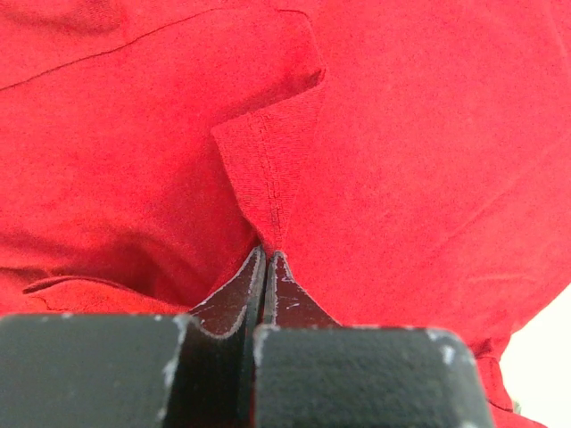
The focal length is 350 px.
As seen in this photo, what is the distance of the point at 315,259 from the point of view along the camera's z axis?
218mm

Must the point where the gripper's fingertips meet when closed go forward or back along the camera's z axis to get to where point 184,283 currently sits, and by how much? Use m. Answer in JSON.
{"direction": "forward", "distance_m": 0.044}

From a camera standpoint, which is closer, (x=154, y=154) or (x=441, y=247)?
(x=154, y=154)

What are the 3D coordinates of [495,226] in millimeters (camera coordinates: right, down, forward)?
(162, 8, 266)

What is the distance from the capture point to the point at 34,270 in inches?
6.70

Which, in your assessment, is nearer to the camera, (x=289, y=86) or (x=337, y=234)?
(x=289, y=86)

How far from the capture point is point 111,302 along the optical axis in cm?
17.8

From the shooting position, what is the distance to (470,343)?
26.9 centimetres

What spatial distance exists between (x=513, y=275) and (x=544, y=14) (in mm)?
200

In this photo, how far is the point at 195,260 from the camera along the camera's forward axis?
0.192 m

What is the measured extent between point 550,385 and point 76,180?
0.407m

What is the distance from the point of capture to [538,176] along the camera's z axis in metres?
0.276

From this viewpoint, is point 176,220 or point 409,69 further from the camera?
point 409,69

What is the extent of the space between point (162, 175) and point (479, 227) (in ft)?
0.743

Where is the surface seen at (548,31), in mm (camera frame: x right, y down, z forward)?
(202, -141, 264)

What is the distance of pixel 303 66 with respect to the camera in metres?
0.202

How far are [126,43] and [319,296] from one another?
6.96 inches

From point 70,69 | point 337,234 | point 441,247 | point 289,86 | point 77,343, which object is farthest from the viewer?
point 441,247

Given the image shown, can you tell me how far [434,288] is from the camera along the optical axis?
0.252 meters

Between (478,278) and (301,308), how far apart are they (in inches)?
9.15

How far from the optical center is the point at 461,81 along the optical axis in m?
0.241

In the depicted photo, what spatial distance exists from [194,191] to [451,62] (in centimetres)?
19.3

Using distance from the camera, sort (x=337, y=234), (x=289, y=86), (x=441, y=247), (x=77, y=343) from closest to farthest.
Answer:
(x=77, y=343), (x=289, y=86), (x=337, y=234), (x=441, y=247)

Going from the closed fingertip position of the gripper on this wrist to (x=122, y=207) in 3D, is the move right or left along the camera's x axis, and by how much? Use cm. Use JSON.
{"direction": "left", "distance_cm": 7.7}

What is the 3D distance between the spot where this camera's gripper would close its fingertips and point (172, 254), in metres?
0.068

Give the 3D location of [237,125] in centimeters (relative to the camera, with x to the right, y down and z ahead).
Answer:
(-2.5, -4.8, 18.5)

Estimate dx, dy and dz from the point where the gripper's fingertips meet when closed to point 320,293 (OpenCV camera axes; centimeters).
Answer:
(2.9, 3.1, 7.2)
